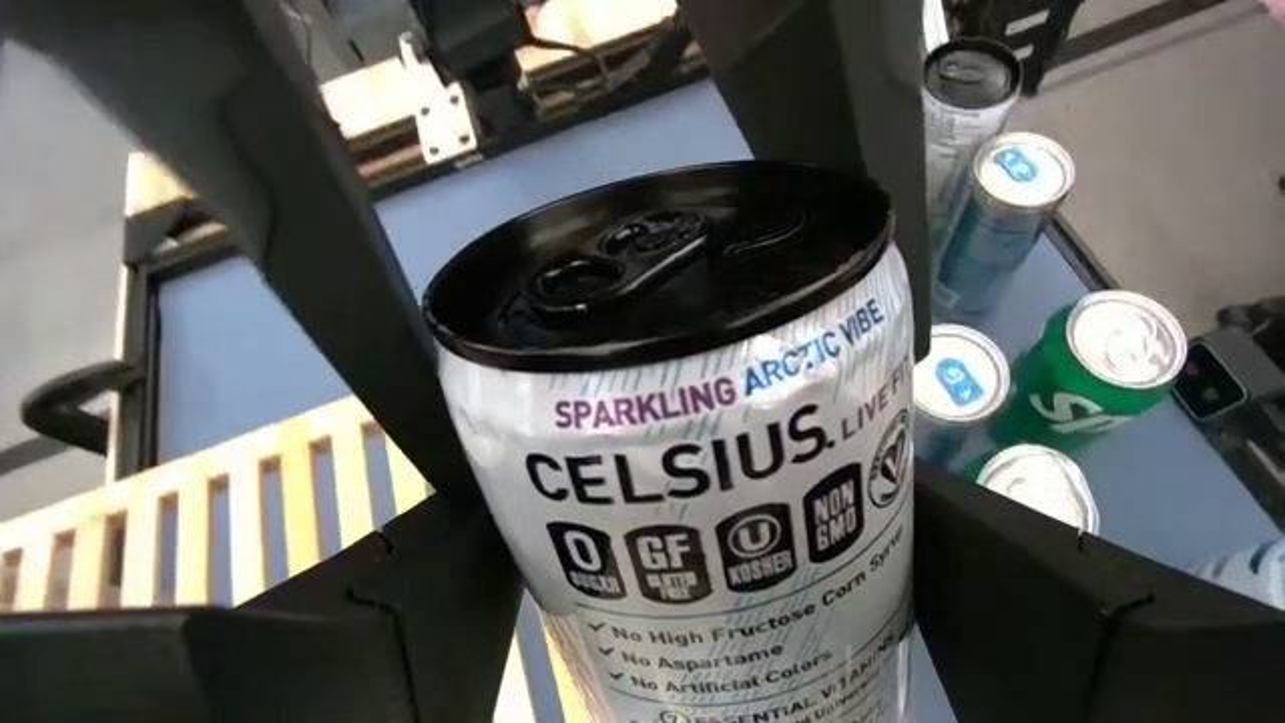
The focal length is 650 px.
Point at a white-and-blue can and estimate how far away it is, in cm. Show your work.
Pixel: (960, 372)
Endpoints: (962, 326), (962, 444)
Apparent span = 444 - 326 = 118 px
Real span: about 6.1 cm
Distance = focal length * real span / apparent span = 650 * 6.1 / 118 = 33.6 cm
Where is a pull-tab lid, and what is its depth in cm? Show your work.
Pixel: (671, 262)
Endpoints: (426, 313), (889, 221)
Apparent span = sqrt((889 - 426)^2 + (313 - 221)^2) = 472 px
Real span: about 5.5 cm
Distance = focal length * real span / apparent span = 650 * 5.5 / 472 = 7.6 cm
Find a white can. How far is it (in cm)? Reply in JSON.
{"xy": [970, 67], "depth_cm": 38.8}
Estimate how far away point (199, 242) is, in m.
0.661
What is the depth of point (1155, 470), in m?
0.415
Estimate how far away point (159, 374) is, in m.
0.596
